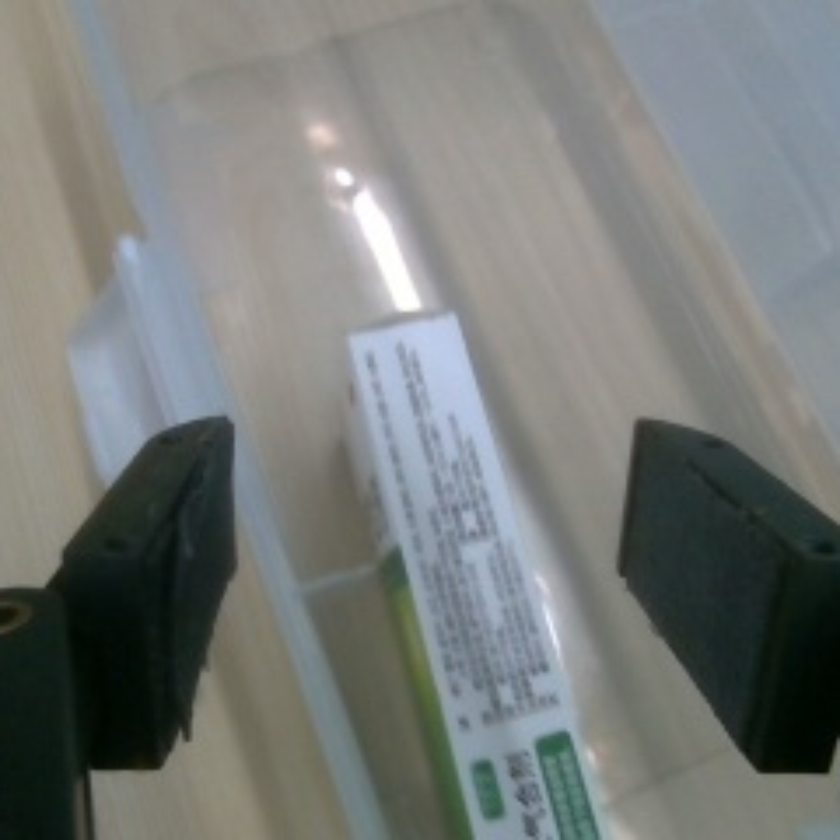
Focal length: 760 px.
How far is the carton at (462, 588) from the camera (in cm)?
16.5
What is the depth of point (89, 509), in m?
0.26
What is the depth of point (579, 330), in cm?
28.5
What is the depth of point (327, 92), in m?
0.31
